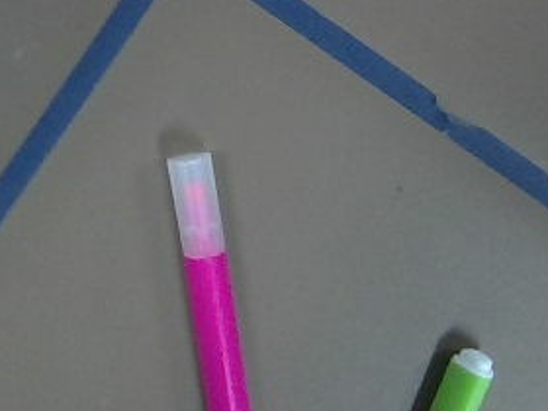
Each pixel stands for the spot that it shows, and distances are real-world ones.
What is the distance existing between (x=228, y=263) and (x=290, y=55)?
0.256ft

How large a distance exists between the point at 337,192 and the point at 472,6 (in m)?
0.080

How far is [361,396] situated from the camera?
35.2cm

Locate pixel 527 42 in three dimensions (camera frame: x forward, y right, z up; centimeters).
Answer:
(32.9, 8.8, 5.7)

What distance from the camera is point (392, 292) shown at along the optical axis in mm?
344

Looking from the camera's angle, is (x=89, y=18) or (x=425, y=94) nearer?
(x=89, y=18)

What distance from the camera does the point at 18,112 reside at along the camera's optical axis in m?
0.312

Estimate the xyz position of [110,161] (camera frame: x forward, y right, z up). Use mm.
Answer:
(320, -58, 16)

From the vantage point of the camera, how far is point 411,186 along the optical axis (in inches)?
13.23

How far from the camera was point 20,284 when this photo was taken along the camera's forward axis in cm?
32.6

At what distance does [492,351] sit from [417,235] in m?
0.053

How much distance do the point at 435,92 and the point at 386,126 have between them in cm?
2.0

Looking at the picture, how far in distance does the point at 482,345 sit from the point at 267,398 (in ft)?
0.269

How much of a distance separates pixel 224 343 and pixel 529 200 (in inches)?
4.78

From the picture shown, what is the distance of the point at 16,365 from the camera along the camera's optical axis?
1.092ft

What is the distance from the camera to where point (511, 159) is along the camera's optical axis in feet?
1.110

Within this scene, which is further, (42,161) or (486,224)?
(486,224)

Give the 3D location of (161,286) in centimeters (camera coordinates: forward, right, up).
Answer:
(33.3, -4.1, -3.0)

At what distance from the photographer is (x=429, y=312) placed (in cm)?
34.8

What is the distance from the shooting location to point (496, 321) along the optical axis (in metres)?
0.352
